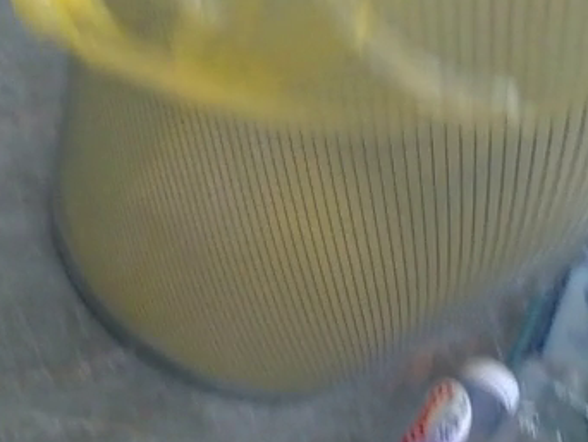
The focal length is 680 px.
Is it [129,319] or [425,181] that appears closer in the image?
[425,181]

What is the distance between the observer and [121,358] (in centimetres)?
30.9

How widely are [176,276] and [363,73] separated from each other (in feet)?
0.45

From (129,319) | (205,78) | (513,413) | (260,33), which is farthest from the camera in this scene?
(513,413)

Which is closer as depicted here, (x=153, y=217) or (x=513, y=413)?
(x=153, y=217)

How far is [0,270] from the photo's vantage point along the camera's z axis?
30.8cm

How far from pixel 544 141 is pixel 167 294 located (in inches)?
6.37

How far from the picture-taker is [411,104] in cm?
14.0

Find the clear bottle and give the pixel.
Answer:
[458, 430]

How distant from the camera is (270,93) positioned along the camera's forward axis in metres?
0.15

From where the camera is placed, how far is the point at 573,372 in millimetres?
342

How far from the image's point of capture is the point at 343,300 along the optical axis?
0.751 ft

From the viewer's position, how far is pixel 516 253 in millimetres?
204

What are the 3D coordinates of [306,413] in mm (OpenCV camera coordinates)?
(6, 95, 330)

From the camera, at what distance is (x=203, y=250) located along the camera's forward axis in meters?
0.23

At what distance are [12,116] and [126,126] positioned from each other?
6.43 inches

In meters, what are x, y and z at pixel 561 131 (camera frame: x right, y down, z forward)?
(0.059, -0.020, 0.145)

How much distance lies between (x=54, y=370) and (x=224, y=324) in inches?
3.44
